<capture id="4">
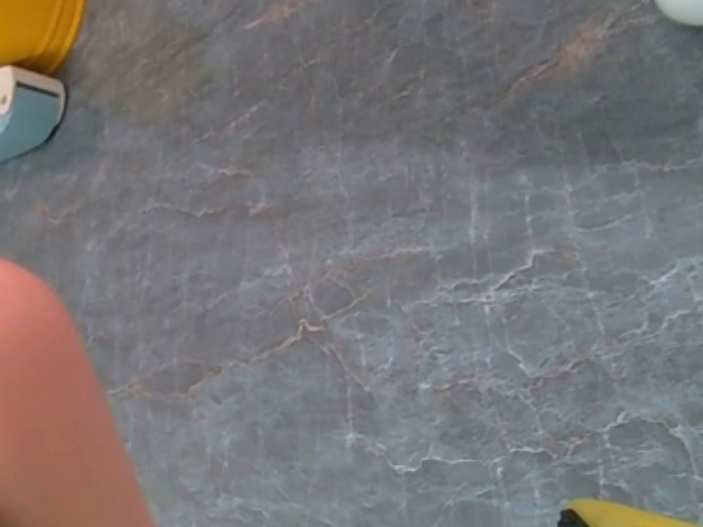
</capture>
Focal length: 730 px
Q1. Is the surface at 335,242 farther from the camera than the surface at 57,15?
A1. nope

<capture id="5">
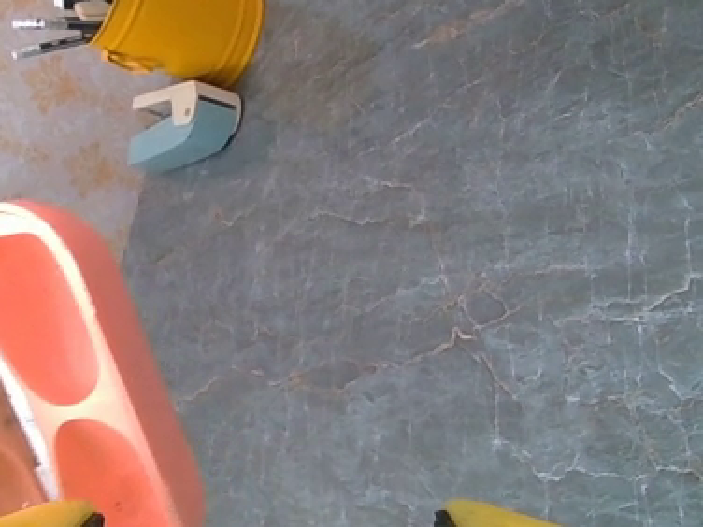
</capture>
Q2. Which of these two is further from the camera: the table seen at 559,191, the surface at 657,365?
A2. the table seen at 559,191

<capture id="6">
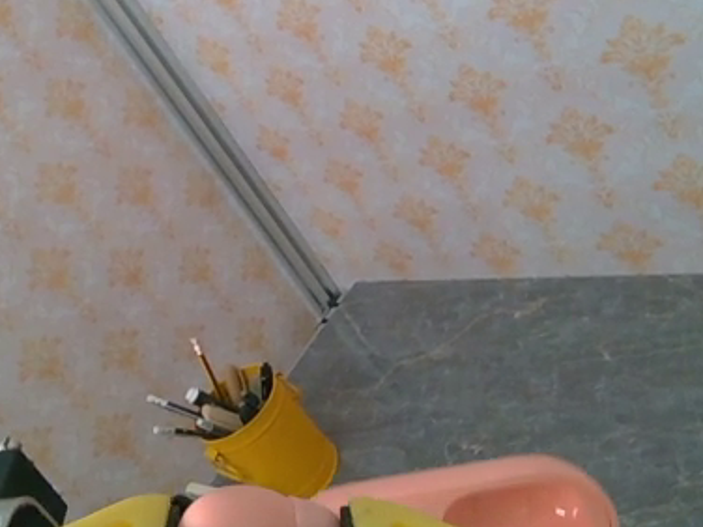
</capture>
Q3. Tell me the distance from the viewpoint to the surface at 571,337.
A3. 699 millimeters

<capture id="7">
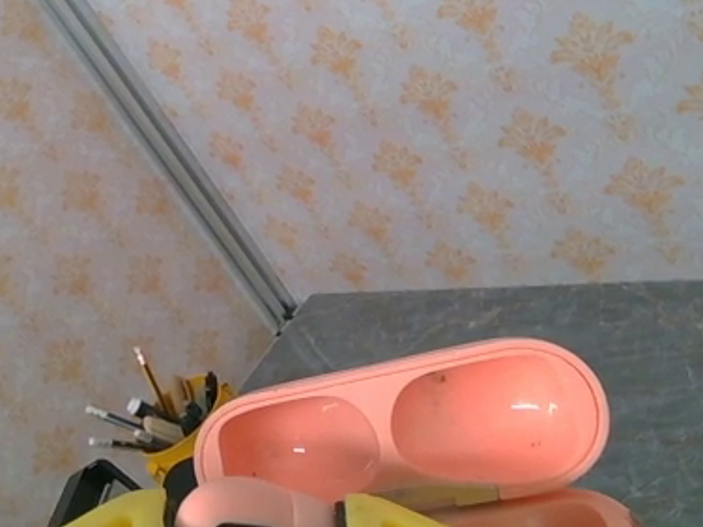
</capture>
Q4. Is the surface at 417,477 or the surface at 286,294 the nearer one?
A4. the surface at 417,477

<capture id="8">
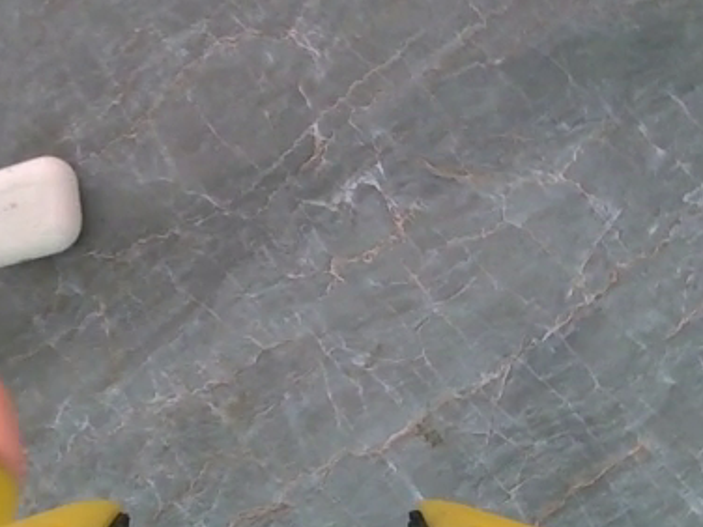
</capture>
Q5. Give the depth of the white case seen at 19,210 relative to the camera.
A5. 310 millimeters

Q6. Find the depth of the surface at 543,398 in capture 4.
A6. 244 millimeters

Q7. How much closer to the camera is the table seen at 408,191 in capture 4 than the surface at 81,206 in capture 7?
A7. 501 millimeters

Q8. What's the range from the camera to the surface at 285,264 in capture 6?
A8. 983 millimeters

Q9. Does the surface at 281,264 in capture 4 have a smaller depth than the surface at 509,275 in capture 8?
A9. nope

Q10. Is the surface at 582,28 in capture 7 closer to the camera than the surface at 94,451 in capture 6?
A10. yep

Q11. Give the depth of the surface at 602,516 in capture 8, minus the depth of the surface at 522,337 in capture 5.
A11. -49 millimeters

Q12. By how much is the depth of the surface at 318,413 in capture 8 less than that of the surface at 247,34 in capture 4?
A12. 89 millimeters

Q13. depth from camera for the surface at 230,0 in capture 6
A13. 741 millimeters

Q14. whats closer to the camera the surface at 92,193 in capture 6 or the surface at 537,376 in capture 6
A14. the surface at 537,376 in capture 6

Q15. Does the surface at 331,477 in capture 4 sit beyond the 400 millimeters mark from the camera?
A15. nope

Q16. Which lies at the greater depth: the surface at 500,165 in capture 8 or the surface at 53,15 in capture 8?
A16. the surface at 53,15 in capture 8

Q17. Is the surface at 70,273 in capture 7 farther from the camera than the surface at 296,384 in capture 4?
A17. yep

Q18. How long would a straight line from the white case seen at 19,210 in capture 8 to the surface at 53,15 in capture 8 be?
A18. 104 millimeters

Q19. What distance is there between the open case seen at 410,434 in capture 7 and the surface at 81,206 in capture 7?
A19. 757 millimeters

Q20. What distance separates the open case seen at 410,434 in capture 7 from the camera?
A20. 112 millimeters

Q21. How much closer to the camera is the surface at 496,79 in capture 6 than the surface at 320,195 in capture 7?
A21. 163 millimeters

